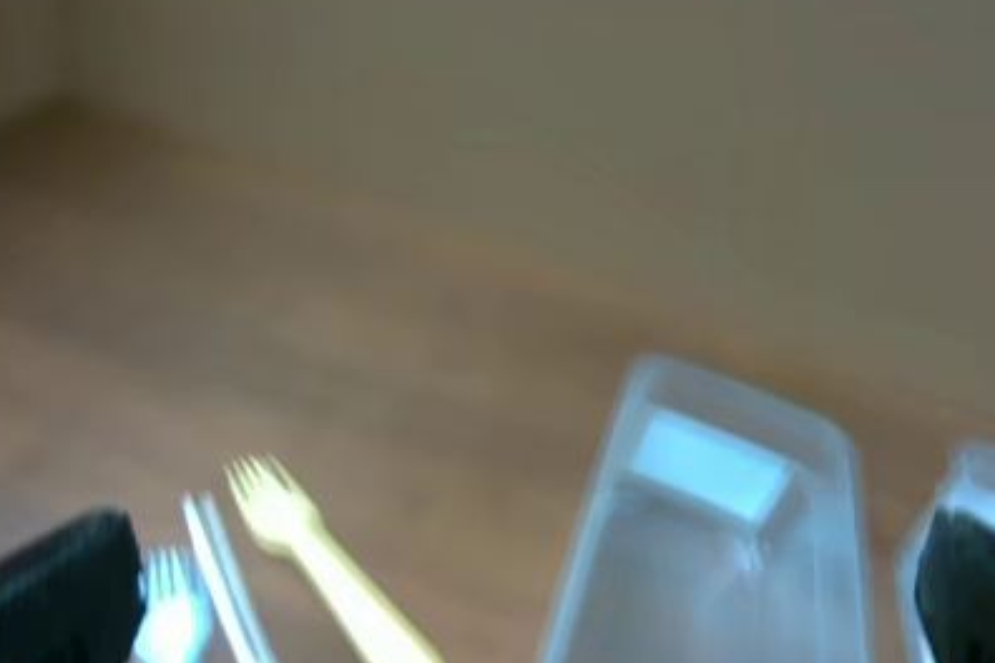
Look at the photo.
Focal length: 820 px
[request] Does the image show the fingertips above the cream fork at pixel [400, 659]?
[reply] Yes.
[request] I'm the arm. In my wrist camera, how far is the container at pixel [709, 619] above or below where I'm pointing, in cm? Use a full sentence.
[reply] Relative to where the jaws point in the wrist view, the container at pixel [709, 619] is 31.4 cm down.
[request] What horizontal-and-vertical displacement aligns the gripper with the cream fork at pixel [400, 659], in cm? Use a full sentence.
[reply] To aim the arm at the cream fork at pixel [400, 659], jog it 6.4 cm left and 27.4 cm down.
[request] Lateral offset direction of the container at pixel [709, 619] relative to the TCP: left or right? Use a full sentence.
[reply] To bring the tool in line with the container at pixel [709, 619], nudge it right.
